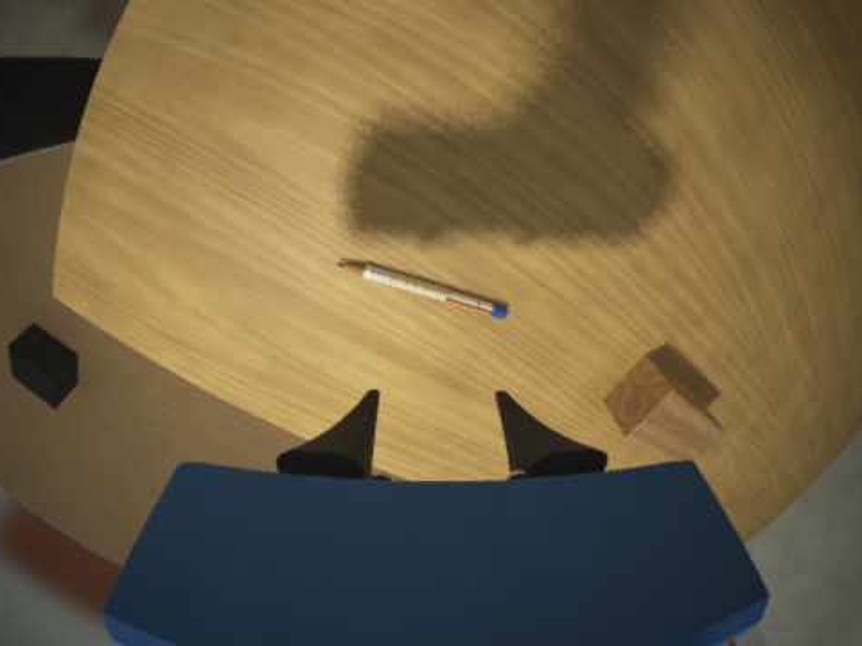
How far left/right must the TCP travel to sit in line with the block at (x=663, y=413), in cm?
Right 17.0cm
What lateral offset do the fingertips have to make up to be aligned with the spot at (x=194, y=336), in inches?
Left 6.2in
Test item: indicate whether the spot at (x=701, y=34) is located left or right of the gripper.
Right
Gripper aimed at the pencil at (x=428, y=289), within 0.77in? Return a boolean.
True
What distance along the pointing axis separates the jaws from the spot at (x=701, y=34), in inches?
Around 3.6in
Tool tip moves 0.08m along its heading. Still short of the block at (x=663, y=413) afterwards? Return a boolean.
False
